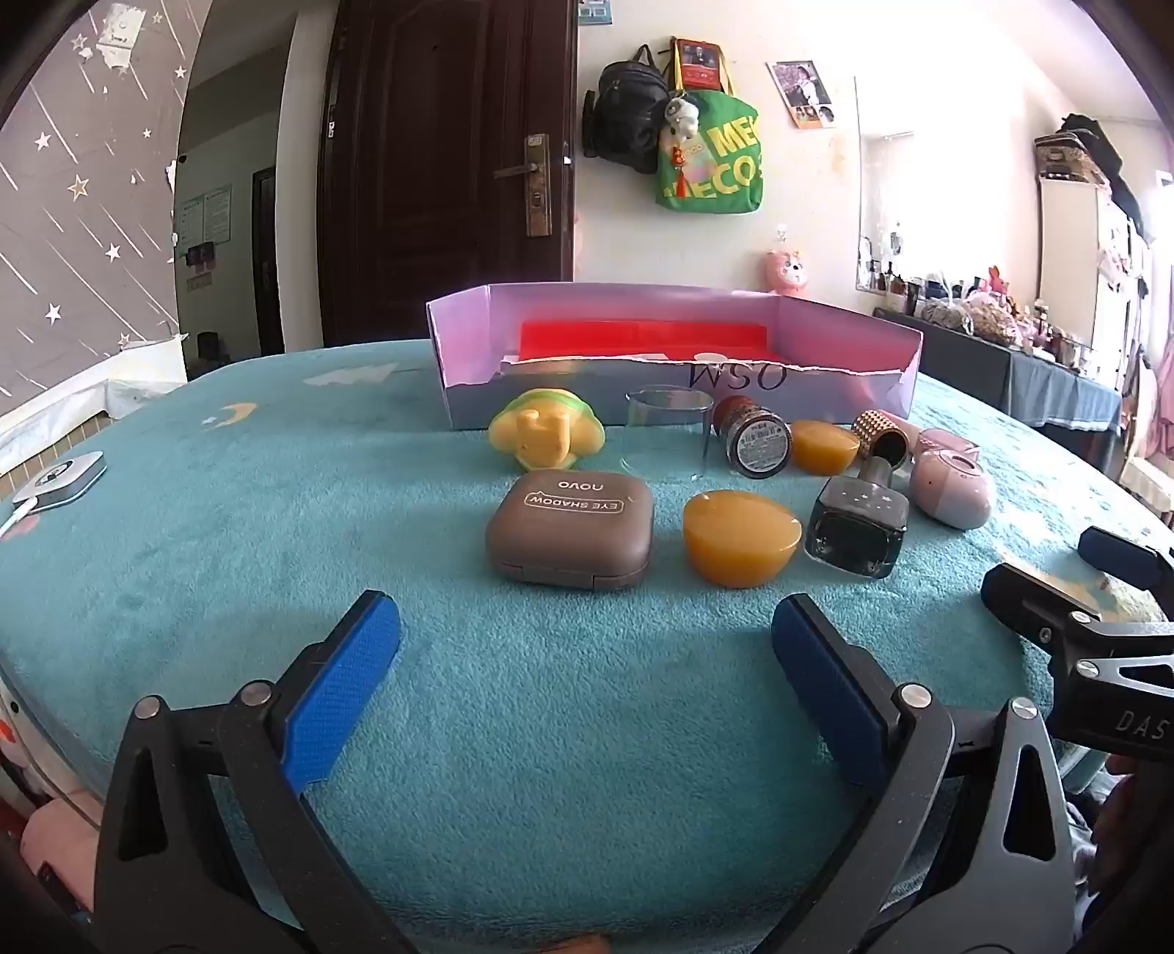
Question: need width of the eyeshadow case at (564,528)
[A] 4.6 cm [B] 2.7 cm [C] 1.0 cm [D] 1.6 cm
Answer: [A]

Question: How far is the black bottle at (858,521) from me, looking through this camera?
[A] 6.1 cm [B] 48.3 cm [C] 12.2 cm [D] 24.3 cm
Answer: [C]

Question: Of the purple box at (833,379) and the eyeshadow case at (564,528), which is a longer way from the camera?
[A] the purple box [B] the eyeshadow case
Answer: [A]

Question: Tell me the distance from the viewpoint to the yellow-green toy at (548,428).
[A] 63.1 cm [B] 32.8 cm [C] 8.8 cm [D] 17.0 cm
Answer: [D]

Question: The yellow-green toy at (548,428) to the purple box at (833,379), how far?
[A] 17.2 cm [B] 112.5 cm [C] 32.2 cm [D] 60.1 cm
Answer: [A]

